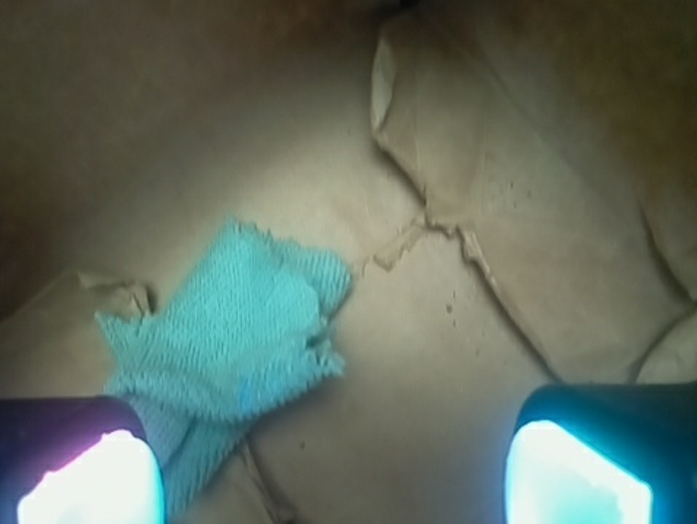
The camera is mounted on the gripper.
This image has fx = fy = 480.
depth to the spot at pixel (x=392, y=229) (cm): 18.3
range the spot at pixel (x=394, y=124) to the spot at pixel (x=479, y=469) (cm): 12.4
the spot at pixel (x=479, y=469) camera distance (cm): 16.2
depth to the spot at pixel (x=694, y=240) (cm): 17.1
